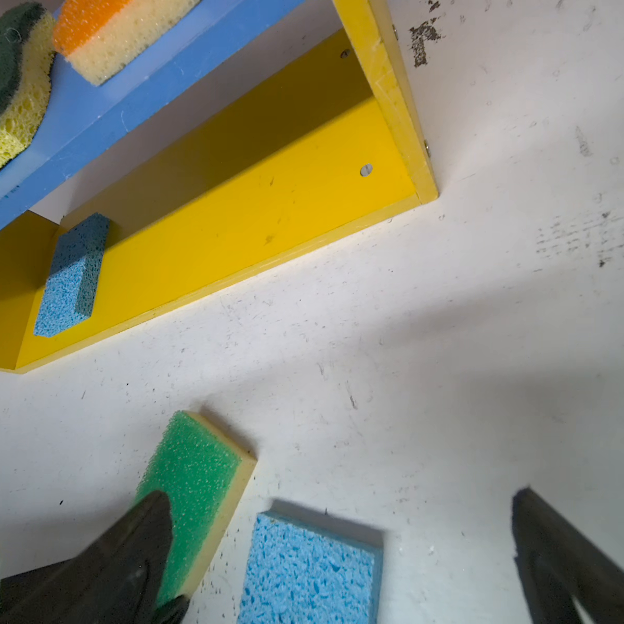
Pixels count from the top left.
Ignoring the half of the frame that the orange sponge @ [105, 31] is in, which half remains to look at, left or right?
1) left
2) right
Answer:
2)
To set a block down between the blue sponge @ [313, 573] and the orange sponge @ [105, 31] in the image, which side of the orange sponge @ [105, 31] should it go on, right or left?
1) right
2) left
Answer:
1)
